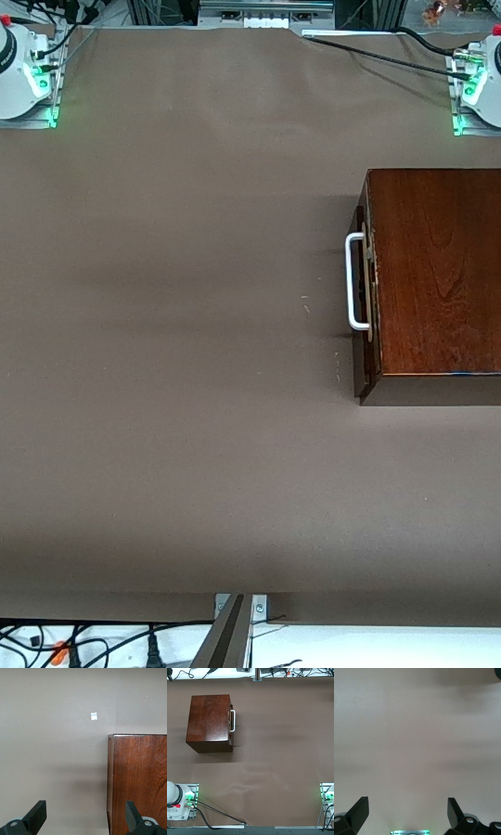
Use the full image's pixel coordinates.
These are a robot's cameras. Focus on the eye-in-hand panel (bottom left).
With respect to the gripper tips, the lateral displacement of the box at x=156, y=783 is 179 mm to the right.
